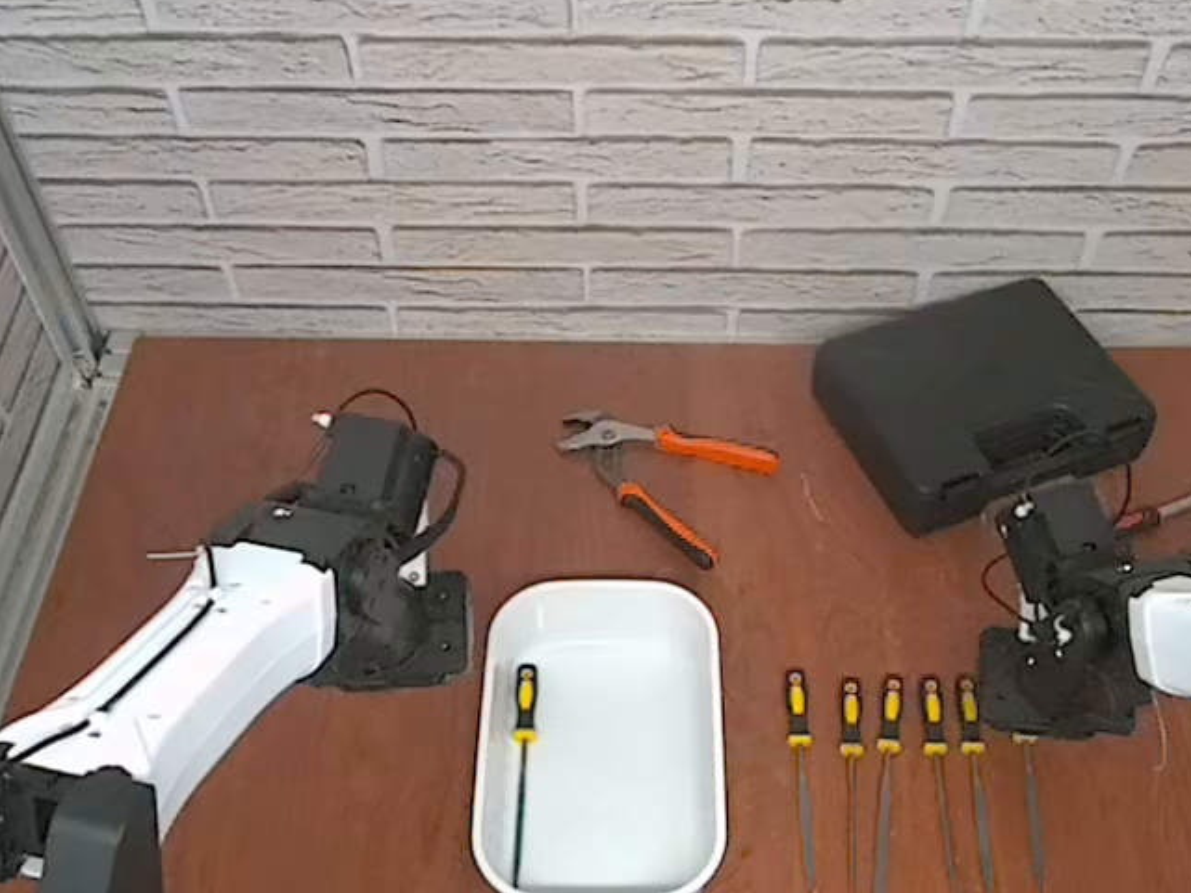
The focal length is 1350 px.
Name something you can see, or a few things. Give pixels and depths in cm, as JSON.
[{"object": "black plastic tool case", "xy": [952, 407], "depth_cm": 112.7}, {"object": "orange black pliers", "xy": [606, 437], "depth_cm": 115.0}]
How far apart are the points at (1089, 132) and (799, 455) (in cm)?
35.4
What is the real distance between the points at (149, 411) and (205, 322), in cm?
11.3
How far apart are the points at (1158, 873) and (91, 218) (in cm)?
100.0
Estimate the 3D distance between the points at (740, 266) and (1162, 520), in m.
0.42
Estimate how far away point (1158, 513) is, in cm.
110.4
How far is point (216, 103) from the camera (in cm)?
107.7
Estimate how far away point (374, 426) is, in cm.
74.6
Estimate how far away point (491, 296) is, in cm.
123.6
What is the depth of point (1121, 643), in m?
0.72
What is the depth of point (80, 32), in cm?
102.9
